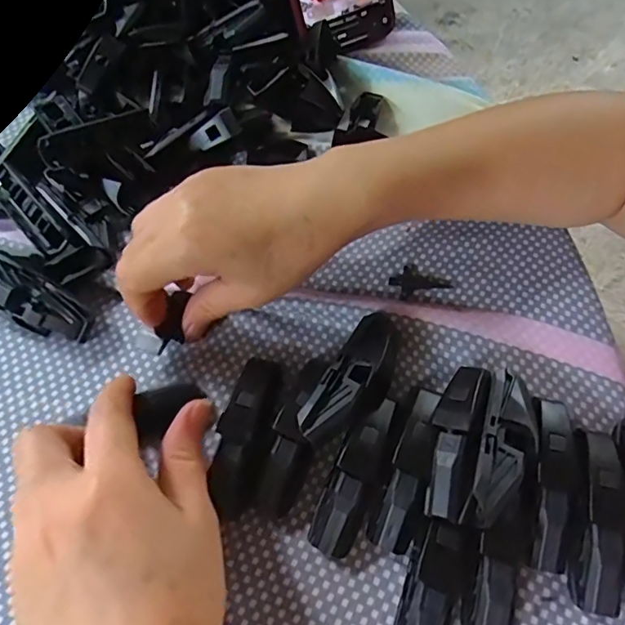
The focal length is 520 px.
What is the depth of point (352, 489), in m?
0.229
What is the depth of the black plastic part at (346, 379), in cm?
25.6
